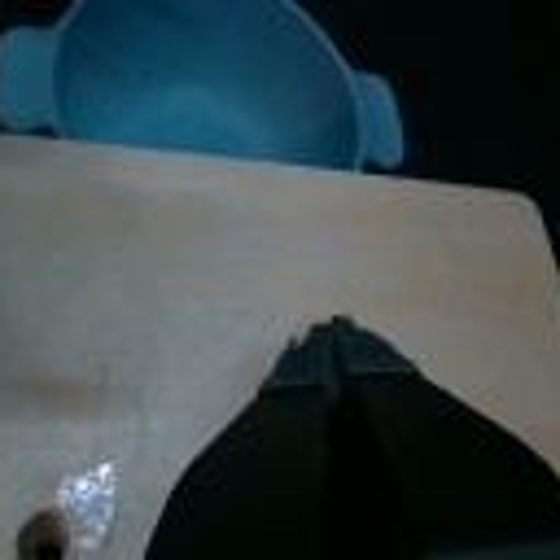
What's the z-distance of the pale wooden box located at (220,312) from the camera?
1) 160 mm
2) 69 mm
3) 105 mm
4) 243 mm
1)
What's the z-distance of point (129,308) from the camera?
1) 73 mm
2) 155 mm
3) 34 mm
2)
What's the z-distance of point (2,518) from the camera?
1) 73 mm
2) 128 mm
2)
What's the z-distance of the blue-grey bowl located at (199,63) from the camera?
1) 157 mm
2) 341 mm
2)
What's the z-distance of point (470,448) from the camera?
1) 90 mm
2) 151 mm
1)
